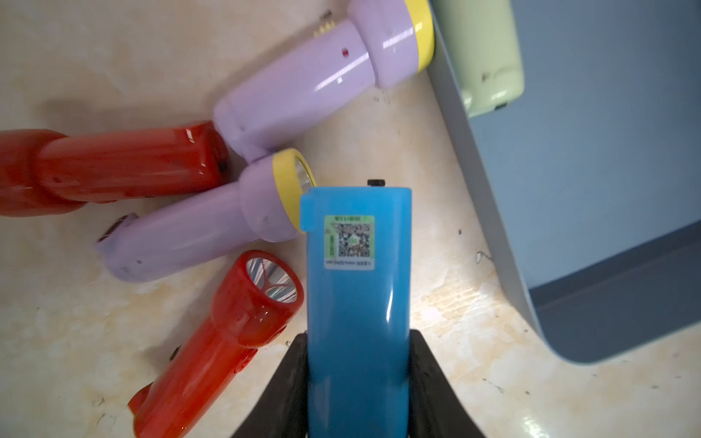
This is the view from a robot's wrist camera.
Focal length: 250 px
The distance from the camera to the lilac flashlight at (303, 79) is 0.121 m.
Along the viewing axis, the red flashlight at (113, 167) lies beyond the blue flashlight at (358, 288) by 0.058 m.
The camera depth at point (476, 48) is 0.117 m.
Point (444, 141) is more remote from the camera than point (370, 372) by 0.086 m.
The z-distance from the camera to point (555, 306) is 0.157 m.
The direct distance between the blue flashlight at (358, 288) and the red flashlight at (113, 167) works out to 0.145 m.
